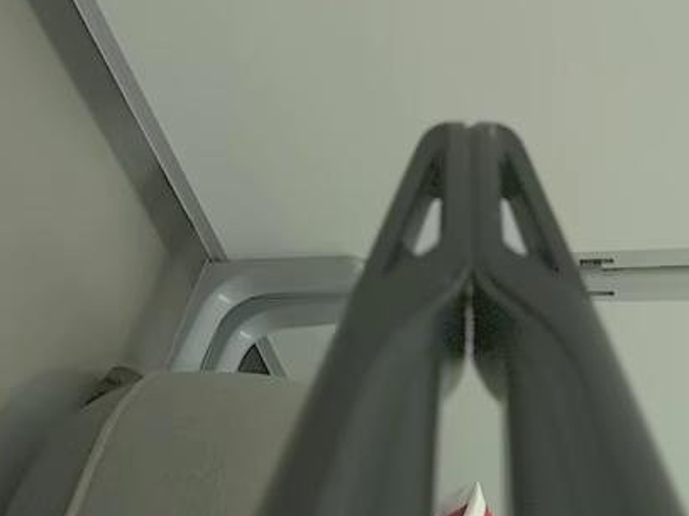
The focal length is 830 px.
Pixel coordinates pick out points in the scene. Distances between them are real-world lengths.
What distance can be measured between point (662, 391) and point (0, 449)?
0.696 meters

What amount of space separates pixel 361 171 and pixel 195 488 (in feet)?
1.092

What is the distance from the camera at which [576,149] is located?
76.8 centimetres

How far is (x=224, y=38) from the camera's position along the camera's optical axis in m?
0.753

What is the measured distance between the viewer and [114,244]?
38.06 inches

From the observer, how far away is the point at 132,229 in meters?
1.000

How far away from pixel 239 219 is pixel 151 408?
24.0cm

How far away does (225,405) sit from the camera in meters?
0.744

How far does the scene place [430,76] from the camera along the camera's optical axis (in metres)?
0.743

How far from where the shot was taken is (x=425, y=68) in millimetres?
736

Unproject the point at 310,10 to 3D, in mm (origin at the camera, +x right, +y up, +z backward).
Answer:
(-29, 217, -718)

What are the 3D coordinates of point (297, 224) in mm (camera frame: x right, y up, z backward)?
(-49, 38, -906)

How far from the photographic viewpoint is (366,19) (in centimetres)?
71.2

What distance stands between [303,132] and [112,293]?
30.1 centimetres

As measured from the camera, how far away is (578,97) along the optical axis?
28.57 inches

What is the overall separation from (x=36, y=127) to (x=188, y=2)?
22.3cm

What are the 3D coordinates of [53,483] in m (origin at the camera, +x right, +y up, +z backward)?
(-0.241, -0.186, -0.748)
